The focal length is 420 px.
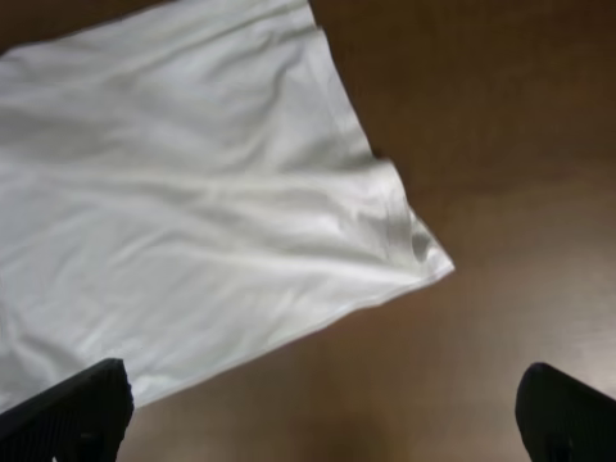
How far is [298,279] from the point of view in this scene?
398 millimetres

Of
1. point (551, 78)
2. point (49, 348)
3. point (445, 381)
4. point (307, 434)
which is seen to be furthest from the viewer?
point (49, 348)

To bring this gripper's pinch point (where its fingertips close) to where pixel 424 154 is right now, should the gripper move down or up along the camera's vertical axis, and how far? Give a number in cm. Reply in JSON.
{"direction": "up", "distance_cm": 10.1}

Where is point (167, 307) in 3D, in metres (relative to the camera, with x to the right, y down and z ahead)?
(-0.143, 0.078, 0.430)

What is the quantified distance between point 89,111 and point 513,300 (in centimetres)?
44.3

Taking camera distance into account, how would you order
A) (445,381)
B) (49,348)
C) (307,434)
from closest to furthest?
1. (445,381)
2. (307,434)
3. (49,348)

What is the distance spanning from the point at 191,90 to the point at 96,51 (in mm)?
106

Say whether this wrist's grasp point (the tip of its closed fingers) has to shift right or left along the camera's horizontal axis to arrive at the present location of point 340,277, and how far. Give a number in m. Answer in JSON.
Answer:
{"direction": "right", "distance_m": 0.028}

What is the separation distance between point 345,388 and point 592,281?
24.1 cm

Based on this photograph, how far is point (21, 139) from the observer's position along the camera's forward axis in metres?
0.440

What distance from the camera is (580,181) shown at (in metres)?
0.338

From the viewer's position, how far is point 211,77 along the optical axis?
390mm

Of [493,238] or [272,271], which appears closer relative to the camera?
[493,238]

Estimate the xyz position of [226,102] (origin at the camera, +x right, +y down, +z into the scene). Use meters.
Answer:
(-0.076, -0.120, 0.390)

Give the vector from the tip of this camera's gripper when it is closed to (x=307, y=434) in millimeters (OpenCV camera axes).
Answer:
(-4, 170, 323)

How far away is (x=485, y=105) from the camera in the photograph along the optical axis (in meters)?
0.345

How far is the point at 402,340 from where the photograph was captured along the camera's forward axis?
1.267 ft

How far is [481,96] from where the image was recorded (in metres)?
0.345

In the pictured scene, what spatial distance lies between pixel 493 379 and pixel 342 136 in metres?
0.261

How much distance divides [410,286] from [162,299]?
0.813ft

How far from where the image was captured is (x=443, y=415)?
38.8 centimetres

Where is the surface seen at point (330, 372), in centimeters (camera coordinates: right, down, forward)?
(2.2, 13.8, 40.5)

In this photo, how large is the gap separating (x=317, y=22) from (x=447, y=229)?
21.5cm

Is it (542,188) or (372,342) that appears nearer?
(542,188)

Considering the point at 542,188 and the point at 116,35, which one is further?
the point at 116,35

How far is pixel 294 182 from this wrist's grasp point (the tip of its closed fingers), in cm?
30.3

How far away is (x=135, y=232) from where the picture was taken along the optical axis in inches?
16.80
